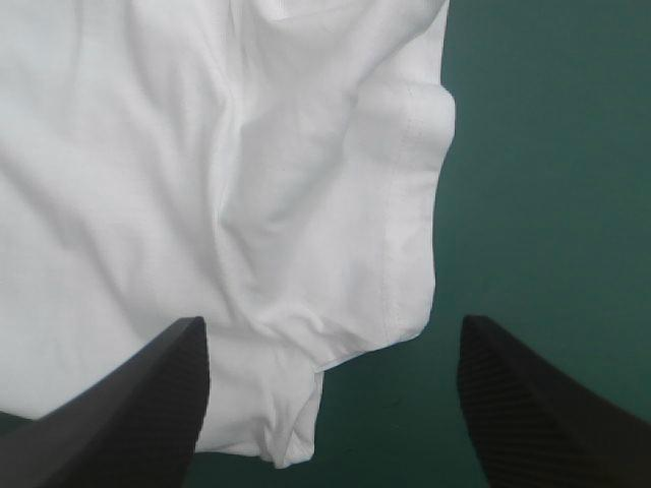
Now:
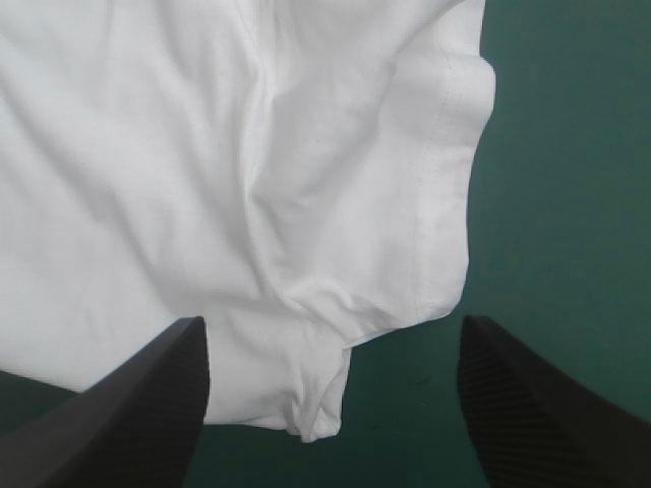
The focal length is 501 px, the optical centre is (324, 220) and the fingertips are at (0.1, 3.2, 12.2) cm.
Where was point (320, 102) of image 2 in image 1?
[286, 131]
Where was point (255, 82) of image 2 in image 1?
[224, 111]
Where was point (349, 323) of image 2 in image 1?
[320, 347]
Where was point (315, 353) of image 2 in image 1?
[287, 377]
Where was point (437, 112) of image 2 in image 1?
[400, 139]
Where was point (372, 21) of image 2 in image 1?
[334, 54]
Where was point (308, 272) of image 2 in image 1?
[278, 297]
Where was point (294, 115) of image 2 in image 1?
[261, 143]
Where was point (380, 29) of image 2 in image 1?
[342, 62]
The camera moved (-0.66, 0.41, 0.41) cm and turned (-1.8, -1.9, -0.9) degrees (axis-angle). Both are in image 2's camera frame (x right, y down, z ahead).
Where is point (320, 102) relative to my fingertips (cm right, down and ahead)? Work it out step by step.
Same point in image 1: (286, 131)
Lens distortion: small
With the camera's turn undone = (286, 131) rotated by (1.8, 1.9, 0.9) degrees = (304, 114)
Disparity in x = 304 − 320 = -16 px
Pixels from centre = 304 − 324 = -20 px
Depth = (focal length × move right − pixels from centre × move ahead) ÷ disparity = (501 × (-0.66) − (-20) × 0.41) ÷ (-16) = (-330.66 − (-8.2)) ÷ (-16) = -322.46 ÷ (-16) = 20.2 cm
Right of the camera = (x − centre x) × depth ÷ focal length = (320 − 324) × 20.2 ÷ 501 = -0.2 cm
Down from the camera = (y − centre y) × depth ÷ focal length = (102 − 220) × 20.2 ÷ 501 = -4.8 cm
From the fingertips = (right, down, depth) − fingertips = (-0.2, -4.8, 20.2) − (0.1, 3.2, 12.2) = (-0.3, -8.0, 8.0) cm
Would closing now pinch that exact spot? no
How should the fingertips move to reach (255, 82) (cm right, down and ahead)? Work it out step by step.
Same point in image 1: (224, 111)
Lens distortion: small
With the camera's turn undone = (224, 111) rotated by (1.8, 1.9, 0.9) degrees = (242, 94)
Disparity in x = 242 − 255 = -13 px
Pixels from centre = 242 − 324 = -82 px
Depth = (focal length × move right − pixels from centre × move ahead) ÷ disparity = (501 × (-0.66) − (-82) × 0.41) ÷ (-13) = (-330.66 − (-33.62)) ÷ (-13) = -297.04 ÷ (-13) = 22.8 cm
Right of the camera = (x − centre x) × depth ÷ focal length = (255 − 324) × 22.8 ÷ 501 = -3.1 cm
Down from the camera = (y − centre y) × depth ÷ focal length = (82 − 220) × 22.8 ÷ 501 = -6.3 cm
From the fingertips = (right, down, depth) − fingertips = (-3.1, -6.3, 22.8) − (0.1, 3.2, 12.2) = (-3.2, -9.5, 10.6) cm
Would closing now pinch that exact spot? no
